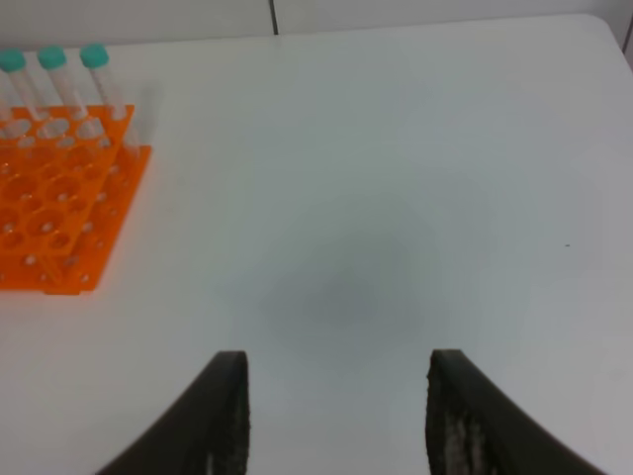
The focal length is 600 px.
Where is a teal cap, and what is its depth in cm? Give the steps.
Pixel: (51, 56)
Edges: (39, 61), (64, 53)
Size in pixels = sqrt((64 - 39)^2 + (61 - 53)^2) = 26 px
Actual size: about 2.0 cm
Distance = focal length * actual size / size in pixels = 600 * 2.0 / 26 = 46.2 cm
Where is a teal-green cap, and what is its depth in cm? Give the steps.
Pixel: (93, 54)
Edges: (81, 60), (106, 51)
Size in pixels = sqrt((106 - 81)^2 + (60 - 51)^2) = 27 px
Actual size: about 2.0 cm
Distance = focal length * actual size / size in pixels = 600 * 2.0 / 27 = 44.4 cm
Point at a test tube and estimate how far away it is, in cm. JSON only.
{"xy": [12, 58], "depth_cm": 48.3}
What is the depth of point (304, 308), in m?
0.445
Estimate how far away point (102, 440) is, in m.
0.390
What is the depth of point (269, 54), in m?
0.656
